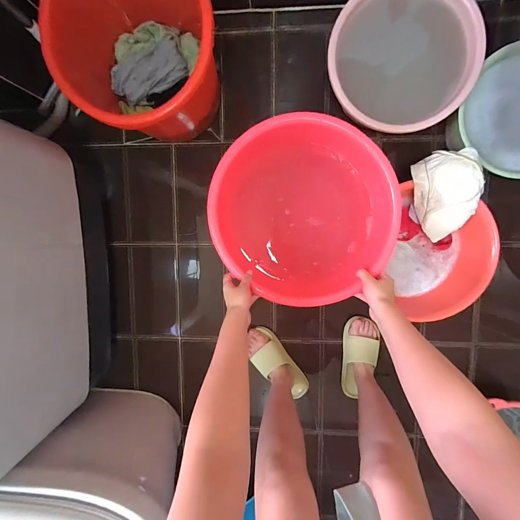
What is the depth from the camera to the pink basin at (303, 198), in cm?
59.9
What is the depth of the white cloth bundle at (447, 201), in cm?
72.5
